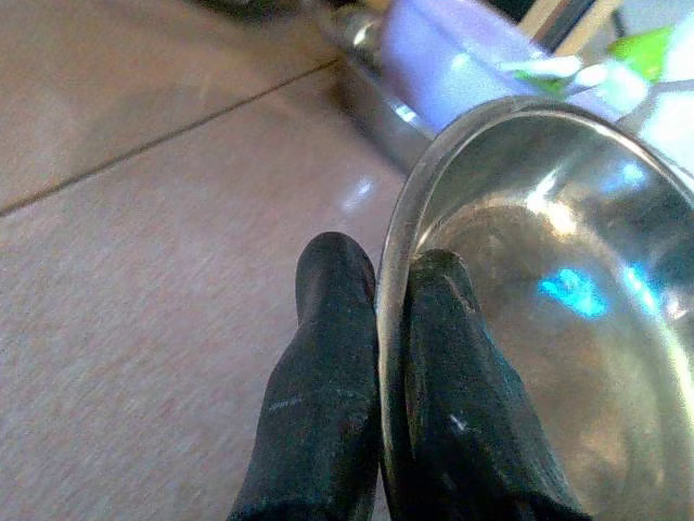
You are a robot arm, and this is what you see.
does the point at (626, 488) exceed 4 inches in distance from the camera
yes
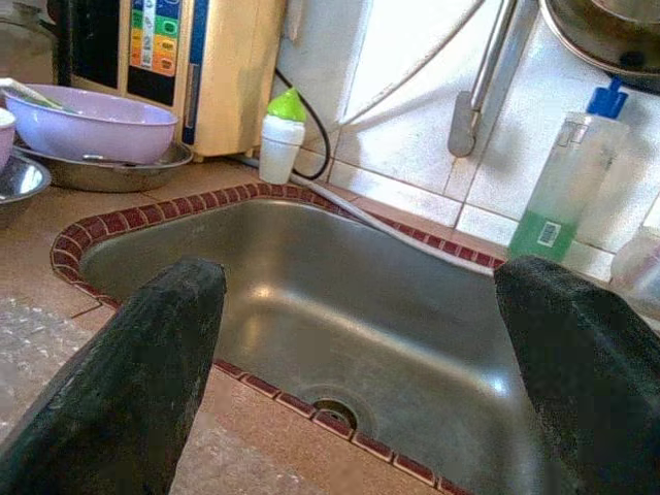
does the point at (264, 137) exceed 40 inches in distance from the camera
no
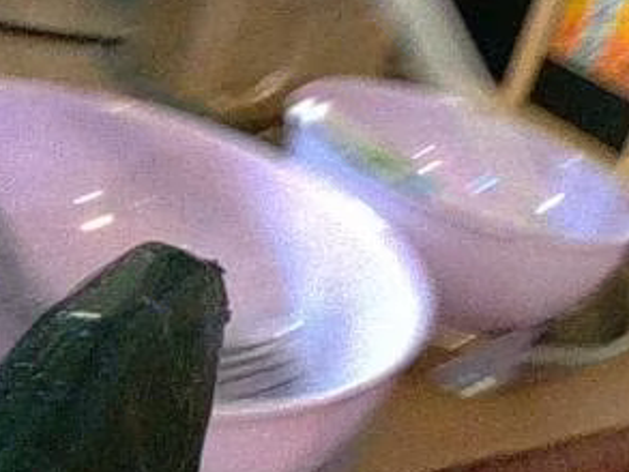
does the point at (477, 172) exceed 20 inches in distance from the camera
no
